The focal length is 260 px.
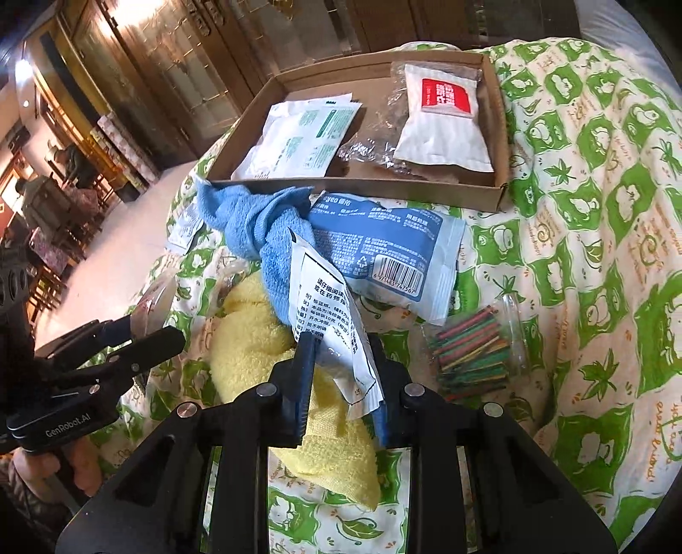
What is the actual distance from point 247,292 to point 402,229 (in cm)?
11.1

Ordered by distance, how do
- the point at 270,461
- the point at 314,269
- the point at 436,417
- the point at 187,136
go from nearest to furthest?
1. the point at 436,417
2. the point at 314,269
3. the point at 270,461
4. the point at 187,136

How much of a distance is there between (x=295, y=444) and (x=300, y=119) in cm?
29.7

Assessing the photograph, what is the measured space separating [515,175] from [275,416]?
0.778 feet

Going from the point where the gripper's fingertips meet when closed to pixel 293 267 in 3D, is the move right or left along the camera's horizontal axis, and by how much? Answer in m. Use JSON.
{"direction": "left", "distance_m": 0.023}

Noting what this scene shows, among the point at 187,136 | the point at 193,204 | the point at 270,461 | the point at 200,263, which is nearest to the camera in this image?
the point at 270,461

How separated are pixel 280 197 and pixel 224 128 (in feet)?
5.343

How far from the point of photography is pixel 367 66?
9.97 inches

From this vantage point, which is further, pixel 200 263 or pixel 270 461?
pixel 200 263

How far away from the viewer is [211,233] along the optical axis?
26.1 centimetres

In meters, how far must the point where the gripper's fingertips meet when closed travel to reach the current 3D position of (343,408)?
0.034

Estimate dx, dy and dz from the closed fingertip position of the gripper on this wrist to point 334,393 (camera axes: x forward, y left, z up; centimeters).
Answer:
(0.9, 0.3, -2.8)

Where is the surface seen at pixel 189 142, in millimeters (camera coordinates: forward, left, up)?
(1550, 1119, 1023)

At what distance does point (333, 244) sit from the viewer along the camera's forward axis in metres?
0.171

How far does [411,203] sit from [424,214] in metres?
0.035

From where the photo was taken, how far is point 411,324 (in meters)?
0.155

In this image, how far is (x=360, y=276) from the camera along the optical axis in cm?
16.3

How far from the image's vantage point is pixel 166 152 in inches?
67.28

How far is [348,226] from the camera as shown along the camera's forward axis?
17.5 centimetres

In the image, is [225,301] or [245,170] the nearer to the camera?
[225,301]

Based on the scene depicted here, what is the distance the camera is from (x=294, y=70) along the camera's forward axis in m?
0.285

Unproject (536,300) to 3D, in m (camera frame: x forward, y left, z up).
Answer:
(0.135, -0.128, -0.014)

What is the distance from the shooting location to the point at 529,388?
113 mm

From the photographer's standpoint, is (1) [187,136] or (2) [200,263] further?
(1) [187,136]

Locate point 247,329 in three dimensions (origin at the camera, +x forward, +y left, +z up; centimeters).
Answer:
(15.4, 5.7, -3.1)

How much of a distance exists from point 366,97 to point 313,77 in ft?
0.346

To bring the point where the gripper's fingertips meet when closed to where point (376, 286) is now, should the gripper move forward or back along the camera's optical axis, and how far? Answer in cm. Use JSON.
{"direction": "forward", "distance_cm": 3.1}
